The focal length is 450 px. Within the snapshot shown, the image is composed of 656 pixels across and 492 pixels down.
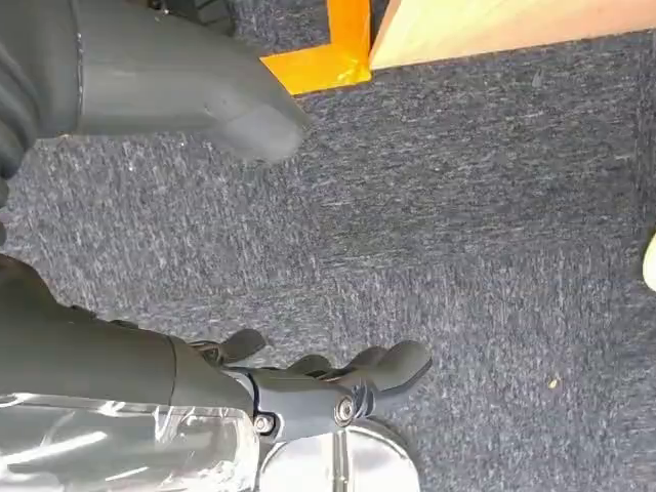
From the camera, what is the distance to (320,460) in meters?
0.883

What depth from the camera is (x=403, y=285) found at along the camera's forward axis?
77.5 centimetres

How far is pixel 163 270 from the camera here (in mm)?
773

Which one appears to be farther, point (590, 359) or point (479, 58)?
point (590, 359)

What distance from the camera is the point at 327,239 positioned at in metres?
0.751

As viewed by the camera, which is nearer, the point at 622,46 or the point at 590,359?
the point at 622,46

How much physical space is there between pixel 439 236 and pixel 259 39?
0.418 m

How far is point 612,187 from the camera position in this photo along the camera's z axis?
71.5 cm

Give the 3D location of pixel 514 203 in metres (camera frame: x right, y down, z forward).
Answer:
(0.299, -0.069, 0.727)

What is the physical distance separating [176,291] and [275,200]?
0.248 meters

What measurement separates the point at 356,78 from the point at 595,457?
2.771 feet

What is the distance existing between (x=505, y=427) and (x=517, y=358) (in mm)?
155

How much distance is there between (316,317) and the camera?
2.615ft

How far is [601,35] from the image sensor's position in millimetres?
641

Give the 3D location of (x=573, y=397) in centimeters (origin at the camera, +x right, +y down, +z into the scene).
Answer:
(45.6, 28.2, 83.6)

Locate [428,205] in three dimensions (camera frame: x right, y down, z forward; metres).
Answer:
(0.163, -0.066, 0.730)

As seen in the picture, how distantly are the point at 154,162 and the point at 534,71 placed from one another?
605 millimetres

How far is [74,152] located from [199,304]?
1.086 ft

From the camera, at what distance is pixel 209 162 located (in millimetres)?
715

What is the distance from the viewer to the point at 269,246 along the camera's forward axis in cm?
75.6

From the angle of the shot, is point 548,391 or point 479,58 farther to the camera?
point 548,391
